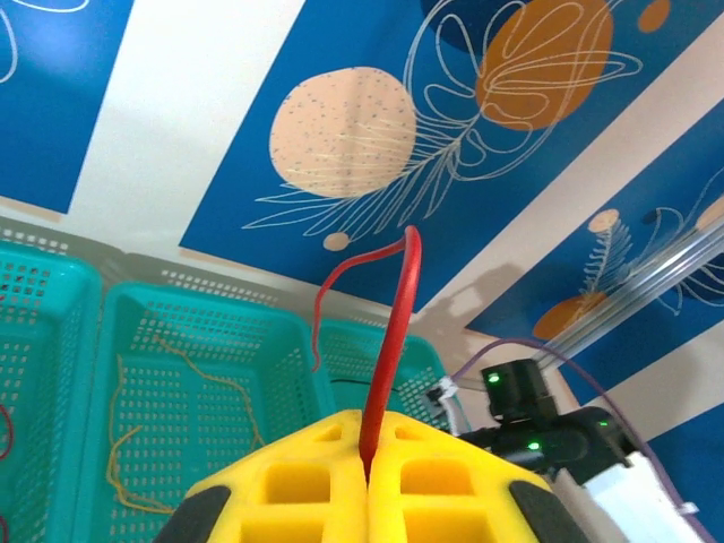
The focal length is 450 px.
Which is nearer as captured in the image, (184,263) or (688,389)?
(184,263)

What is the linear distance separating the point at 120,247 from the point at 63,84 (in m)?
0.20

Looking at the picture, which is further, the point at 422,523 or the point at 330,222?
the point at 330,222

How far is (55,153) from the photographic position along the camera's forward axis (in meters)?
0.45

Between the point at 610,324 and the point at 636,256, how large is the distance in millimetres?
168

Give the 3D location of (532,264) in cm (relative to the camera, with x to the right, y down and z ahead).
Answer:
(29.1, -1.1, 76.4)

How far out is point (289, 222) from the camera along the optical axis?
58.0cm

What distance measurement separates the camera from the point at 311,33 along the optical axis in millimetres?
423

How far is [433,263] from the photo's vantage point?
706mm

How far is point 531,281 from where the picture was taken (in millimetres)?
800

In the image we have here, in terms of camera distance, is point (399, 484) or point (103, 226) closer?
point (399, 484)

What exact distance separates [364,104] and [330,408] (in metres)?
0.37

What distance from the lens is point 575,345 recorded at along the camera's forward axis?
95.9cm

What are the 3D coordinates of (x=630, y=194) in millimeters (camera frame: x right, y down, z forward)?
(420, -120, 692)

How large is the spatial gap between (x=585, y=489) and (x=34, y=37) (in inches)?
26.17

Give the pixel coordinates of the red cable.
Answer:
[390,339]

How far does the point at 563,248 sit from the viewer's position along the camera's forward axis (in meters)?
0.75

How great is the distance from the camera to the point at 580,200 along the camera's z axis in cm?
67.8
